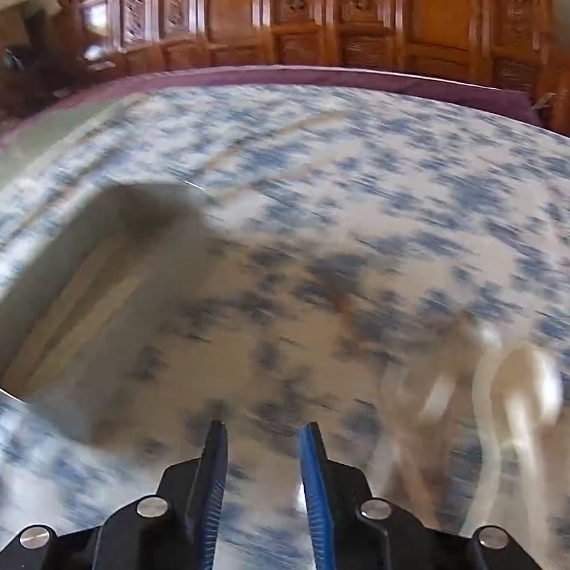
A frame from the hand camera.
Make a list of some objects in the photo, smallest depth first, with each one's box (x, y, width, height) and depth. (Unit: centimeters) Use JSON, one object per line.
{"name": "white spoon", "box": [461, 341, 101, 221], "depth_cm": 19.2}
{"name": "purple seat cushion", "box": [60, 66, 482, 61], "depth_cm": 72.7}

